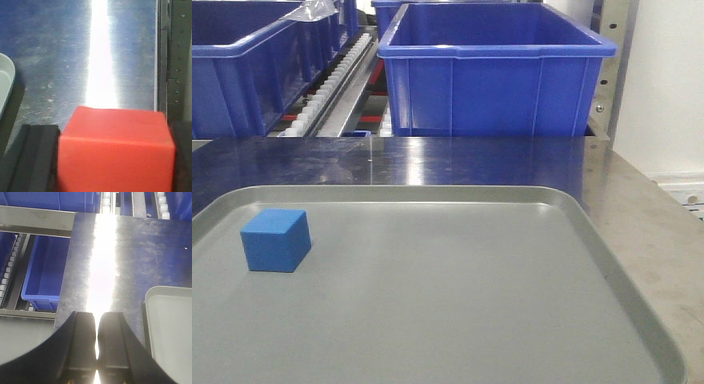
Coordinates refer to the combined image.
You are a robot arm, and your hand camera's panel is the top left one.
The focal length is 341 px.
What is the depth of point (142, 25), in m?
0.371
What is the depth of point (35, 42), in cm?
36.8
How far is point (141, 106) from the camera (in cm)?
30.4
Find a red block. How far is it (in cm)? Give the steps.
Pixel: (119, 137)
Endpoints: (58, 168), (173, 168)
Span in pixels = 173 − 58 = 115 px
Real span ≈ 3.3 cm
Depth = focal length × real span / span in pixels = 341 × 3.3 / 115 = 9.8 cm
